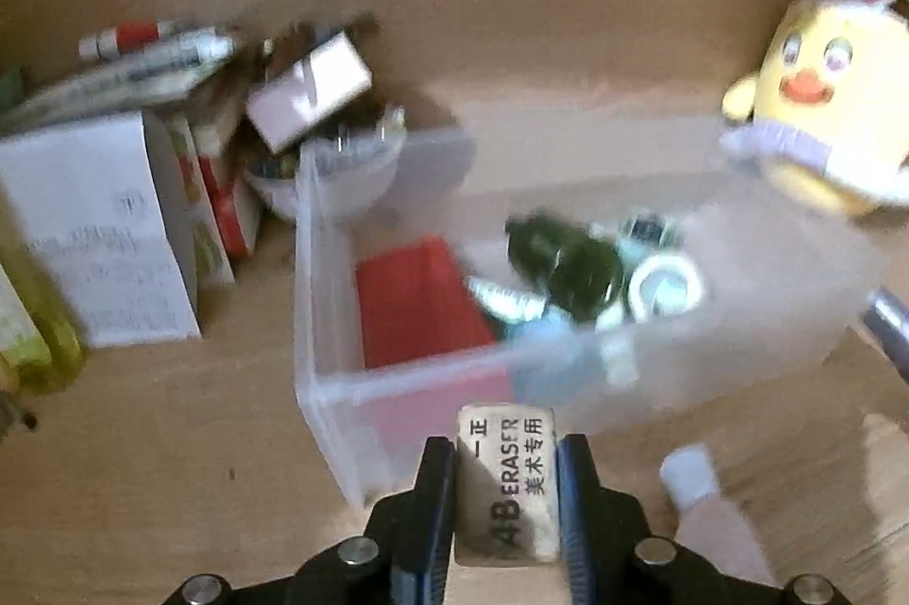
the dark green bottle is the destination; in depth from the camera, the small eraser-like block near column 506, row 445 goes farther
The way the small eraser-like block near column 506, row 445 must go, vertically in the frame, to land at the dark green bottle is up.
